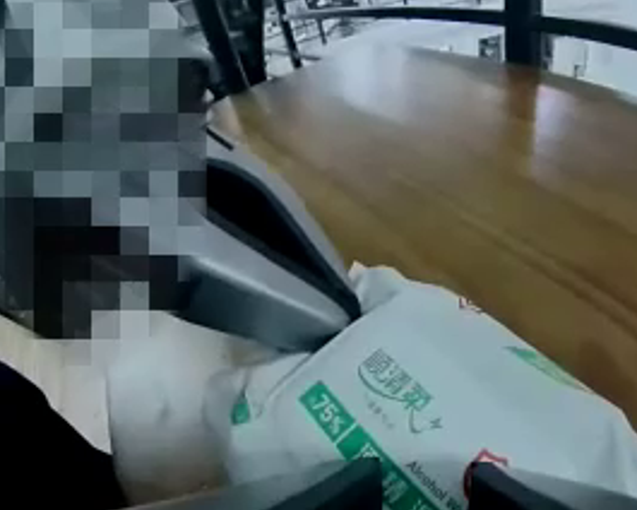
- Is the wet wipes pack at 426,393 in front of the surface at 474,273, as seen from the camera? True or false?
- True.
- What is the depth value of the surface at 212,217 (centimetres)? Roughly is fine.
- 14 centimetres.
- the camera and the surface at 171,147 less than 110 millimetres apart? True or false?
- False.
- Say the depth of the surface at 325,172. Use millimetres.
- 366 millimetres.
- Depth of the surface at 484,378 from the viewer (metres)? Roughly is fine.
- 0.11 metres.
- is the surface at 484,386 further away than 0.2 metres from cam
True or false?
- False.
